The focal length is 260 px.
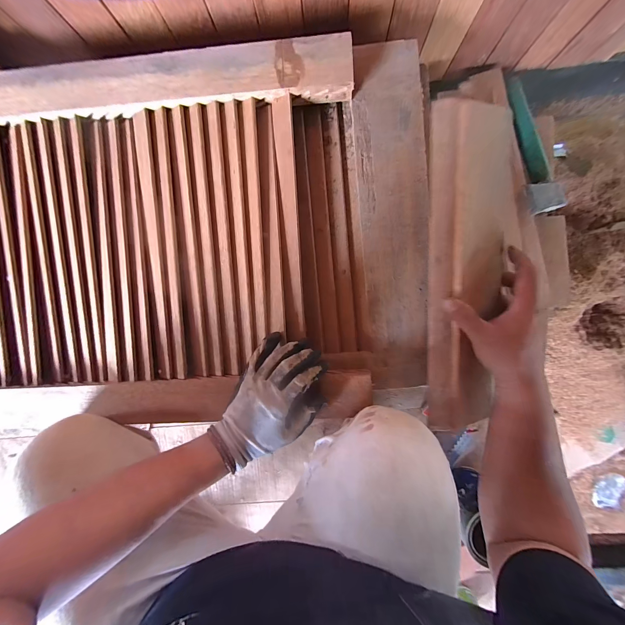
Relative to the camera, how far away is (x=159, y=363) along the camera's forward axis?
40.4cm

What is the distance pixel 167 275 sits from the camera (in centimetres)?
39.2

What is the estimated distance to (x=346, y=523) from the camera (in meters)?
0.228

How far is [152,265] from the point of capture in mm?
392

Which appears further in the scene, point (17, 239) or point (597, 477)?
point (597, 477)

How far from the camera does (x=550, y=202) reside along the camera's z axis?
0.501 m

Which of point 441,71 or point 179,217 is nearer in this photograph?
point 179,217

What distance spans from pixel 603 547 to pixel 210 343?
1.269 meters

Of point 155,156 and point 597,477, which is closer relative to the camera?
point 155,156

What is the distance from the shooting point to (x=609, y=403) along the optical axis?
132.3cm

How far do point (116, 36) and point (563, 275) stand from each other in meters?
0.879

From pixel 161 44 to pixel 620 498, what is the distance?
8.436ft

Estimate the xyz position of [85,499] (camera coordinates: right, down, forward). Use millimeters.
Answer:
(-203, 167, 237)

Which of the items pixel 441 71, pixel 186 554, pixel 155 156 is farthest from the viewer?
pixel 441 71

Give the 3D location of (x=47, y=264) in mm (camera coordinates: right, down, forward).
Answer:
(-400, -73, 399)

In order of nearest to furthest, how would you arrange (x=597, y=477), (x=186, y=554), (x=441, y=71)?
(x=186, y=554) → (x=441, y=71) → (x=597, y=477)

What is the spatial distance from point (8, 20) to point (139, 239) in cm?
33.4

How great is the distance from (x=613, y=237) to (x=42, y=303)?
1935 mm

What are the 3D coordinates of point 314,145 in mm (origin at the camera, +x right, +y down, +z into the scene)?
(2, -252, 399)

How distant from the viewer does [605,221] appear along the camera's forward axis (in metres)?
1.184

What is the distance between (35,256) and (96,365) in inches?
7.30

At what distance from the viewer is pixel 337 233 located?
1.342 ft

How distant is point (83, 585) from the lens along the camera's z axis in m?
0.243
